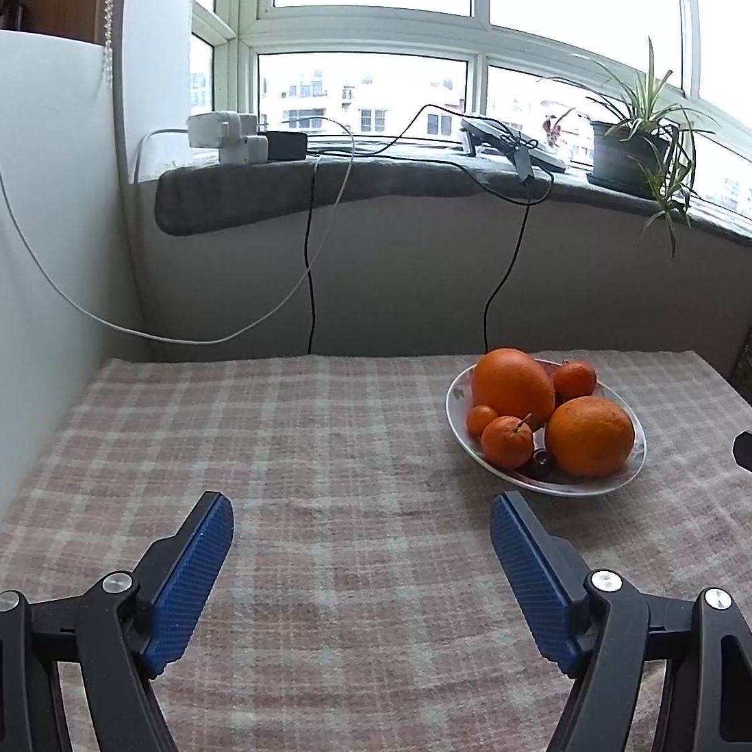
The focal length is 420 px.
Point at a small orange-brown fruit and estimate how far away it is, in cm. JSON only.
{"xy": [508, 439], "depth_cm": 27.1}
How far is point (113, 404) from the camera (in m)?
0.373
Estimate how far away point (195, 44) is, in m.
0.725
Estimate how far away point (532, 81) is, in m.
1.003
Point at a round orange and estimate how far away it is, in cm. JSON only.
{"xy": [588, 433], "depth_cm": 26.6}
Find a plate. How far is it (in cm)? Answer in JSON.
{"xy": [459, 398], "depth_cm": 35.0}
